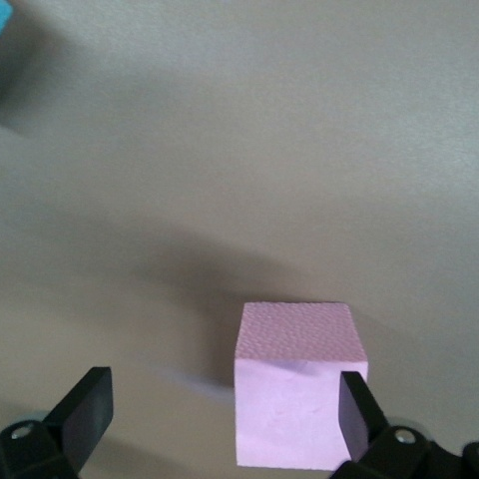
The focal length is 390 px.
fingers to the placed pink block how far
3.8 centimeters
